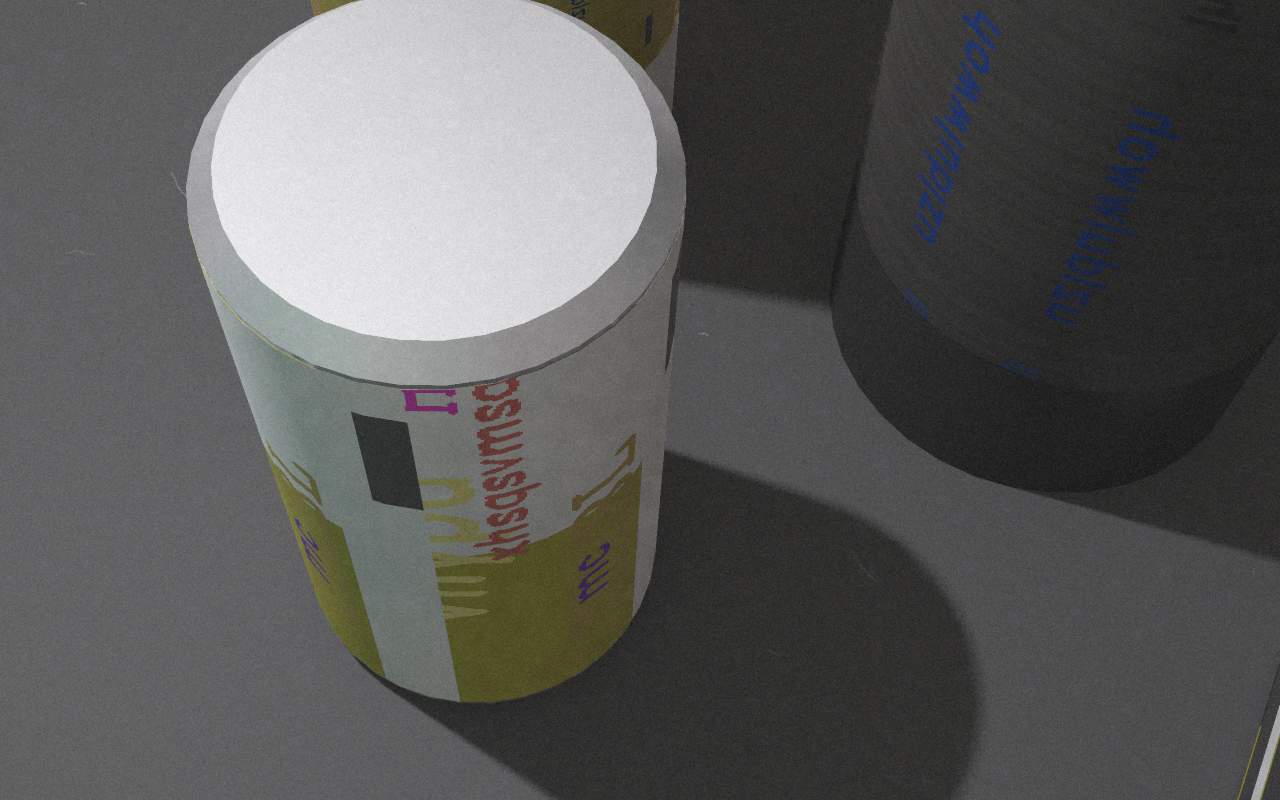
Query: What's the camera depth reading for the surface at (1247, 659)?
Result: It's about 31.6 cm away.
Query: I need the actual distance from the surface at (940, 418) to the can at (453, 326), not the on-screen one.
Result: Roughly 14.6 cm.
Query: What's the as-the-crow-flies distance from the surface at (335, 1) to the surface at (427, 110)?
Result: approx 10.2 cm
